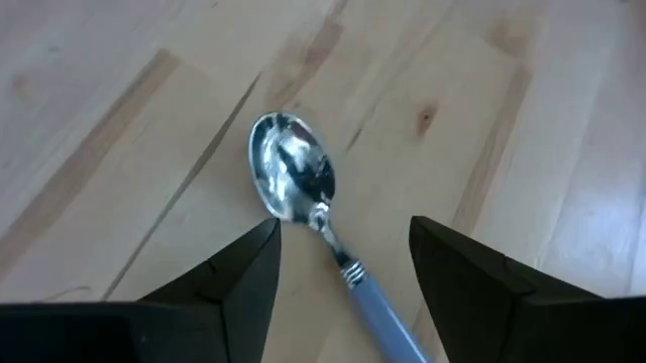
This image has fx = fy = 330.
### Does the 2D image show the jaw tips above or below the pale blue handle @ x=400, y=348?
above

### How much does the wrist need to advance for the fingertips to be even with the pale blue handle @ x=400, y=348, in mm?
about 11 mm

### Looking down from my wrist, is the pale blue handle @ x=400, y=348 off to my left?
no

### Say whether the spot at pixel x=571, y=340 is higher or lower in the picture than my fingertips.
lower

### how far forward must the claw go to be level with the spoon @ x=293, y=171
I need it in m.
about 0.034 m

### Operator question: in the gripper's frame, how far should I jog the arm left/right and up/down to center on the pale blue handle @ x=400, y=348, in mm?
right 24 mm, down 61 mm

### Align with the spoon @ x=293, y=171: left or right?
left

